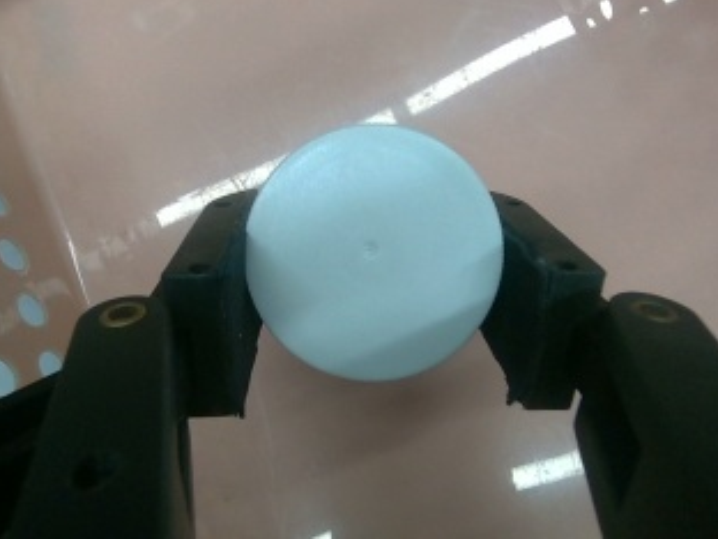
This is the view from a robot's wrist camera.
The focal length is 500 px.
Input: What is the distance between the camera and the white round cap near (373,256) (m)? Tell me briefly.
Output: The distance from the camera to the white round cap near (373,256) is 0.071m.
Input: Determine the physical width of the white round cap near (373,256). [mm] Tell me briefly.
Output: Edge to edge, the white round cap near (373,256) spans 37mm.
